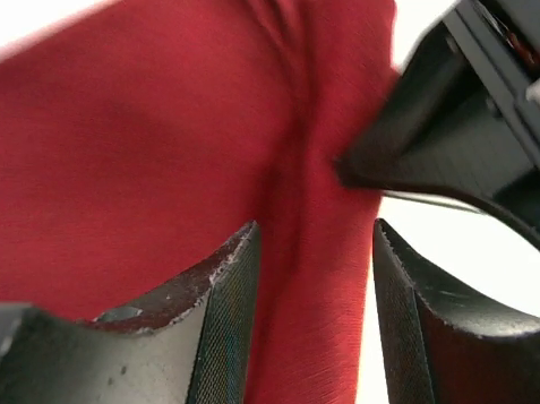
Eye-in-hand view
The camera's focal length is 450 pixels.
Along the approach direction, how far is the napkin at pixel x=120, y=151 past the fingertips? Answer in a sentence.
The approach-axis offset between the TCP and the napkin at pixel x=120, y=151 is 1.5 inches.
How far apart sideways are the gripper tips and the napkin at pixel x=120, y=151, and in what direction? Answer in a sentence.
With respect to the gripper tips, the lateral displacement of the napkin at pixel x=120, y=151 is 3.0 inches to the left.
